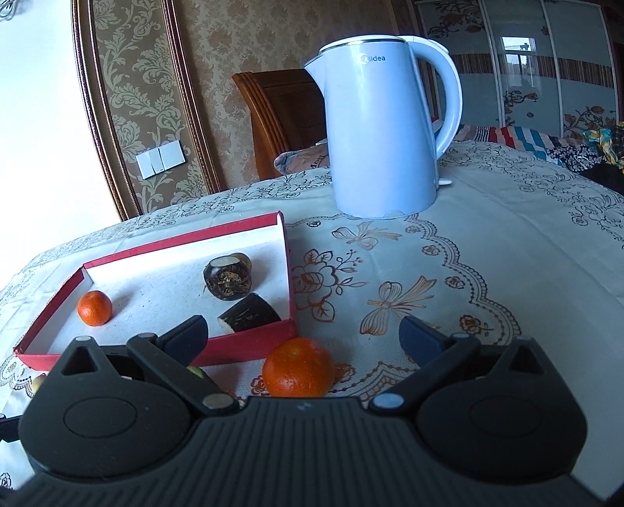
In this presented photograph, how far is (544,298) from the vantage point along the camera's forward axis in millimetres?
175

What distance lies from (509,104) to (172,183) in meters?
3.444

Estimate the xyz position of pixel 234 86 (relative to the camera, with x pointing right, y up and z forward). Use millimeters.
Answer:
(-301, 706, 1125)

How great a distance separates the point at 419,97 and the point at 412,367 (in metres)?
0.314

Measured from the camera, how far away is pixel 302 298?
0.833 feet

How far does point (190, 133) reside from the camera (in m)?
0.986

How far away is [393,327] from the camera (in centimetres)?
20.0

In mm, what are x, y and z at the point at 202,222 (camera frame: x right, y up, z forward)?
(-170, 40, 471)

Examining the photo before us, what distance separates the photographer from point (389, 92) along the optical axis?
0.297 m

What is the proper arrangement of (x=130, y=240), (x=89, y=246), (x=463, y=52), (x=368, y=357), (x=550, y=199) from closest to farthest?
1. (x=368, y=357)
2. (x=550, y=199)
3. (x=130, y=240)
4. (x=89, y=246)
5. (x=463, y=52)

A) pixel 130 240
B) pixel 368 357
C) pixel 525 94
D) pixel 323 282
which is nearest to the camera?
pixel 368 357

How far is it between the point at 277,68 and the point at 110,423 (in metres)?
1.542

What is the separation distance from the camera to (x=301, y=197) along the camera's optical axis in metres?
0.482

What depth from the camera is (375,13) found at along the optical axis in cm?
178.0

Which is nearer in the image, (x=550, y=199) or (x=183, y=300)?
(x=183, y=300)

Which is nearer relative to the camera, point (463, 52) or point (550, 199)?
point (550, 199)

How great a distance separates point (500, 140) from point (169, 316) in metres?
2.022

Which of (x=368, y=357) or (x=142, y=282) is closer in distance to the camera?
(x=368, y=357)

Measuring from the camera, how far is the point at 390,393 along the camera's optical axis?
0.058m

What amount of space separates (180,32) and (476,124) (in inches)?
128.62

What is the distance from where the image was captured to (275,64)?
125.2 centimetres

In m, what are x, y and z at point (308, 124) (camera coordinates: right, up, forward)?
(0.025, 0.581, 1.311)

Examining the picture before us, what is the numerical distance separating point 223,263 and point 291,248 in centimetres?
10.4
